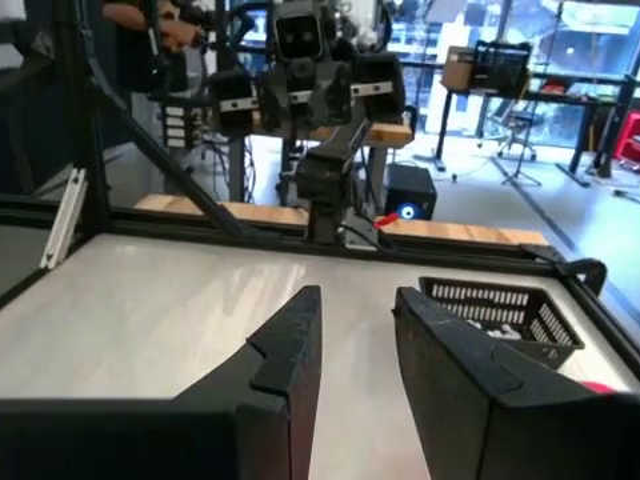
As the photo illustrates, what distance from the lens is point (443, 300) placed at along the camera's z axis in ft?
1.724

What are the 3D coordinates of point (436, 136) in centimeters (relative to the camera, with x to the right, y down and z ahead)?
(114.2, -100.8, 422.3)

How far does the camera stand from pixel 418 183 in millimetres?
2192

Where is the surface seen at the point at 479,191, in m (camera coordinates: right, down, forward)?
(1.328, -0.405, 3.592)

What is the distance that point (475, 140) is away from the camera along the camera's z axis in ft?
14.272

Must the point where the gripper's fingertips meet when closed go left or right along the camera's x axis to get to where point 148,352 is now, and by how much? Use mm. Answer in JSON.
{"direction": "left", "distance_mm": 189}

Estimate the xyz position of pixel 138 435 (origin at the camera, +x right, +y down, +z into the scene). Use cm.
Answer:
(-1.4, 1.5, 3.4)

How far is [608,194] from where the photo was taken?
376.5 centimetres

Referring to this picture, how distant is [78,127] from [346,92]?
42.3cm

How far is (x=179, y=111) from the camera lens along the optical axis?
173.8cm

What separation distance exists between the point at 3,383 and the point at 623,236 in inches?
136.71

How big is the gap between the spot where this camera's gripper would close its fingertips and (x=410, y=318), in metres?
0.018

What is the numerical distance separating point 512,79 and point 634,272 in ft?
6.180

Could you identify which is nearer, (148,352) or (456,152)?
(148,352)

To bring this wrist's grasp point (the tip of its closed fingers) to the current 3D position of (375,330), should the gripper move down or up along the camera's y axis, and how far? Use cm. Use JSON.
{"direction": "down", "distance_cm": 8.7}

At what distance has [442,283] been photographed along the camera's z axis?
52.2cm

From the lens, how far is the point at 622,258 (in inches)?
103.28

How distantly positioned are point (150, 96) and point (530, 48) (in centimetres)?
306.1

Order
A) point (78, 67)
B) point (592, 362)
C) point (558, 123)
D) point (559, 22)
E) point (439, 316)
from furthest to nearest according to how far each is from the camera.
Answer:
point (558, 123) > point (559, 22) > point (78, 67) > point (592, 362) > point (439, 316)

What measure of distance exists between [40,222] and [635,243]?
3.342m

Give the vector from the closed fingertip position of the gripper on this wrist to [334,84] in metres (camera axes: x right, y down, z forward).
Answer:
(0.001, -0.158, 0.281)

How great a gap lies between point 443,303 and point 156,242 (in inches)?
17.16

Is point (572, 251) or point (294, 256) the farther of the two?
point (572, 251)

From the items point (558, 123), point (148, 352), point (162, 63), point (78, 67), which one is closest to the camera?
point (148, 352)

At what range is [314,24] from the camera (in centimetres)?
40.0

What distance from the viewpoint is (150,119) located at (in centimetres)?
178.6

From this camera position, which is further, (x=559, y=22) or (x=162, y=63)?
(x=559, y=22)
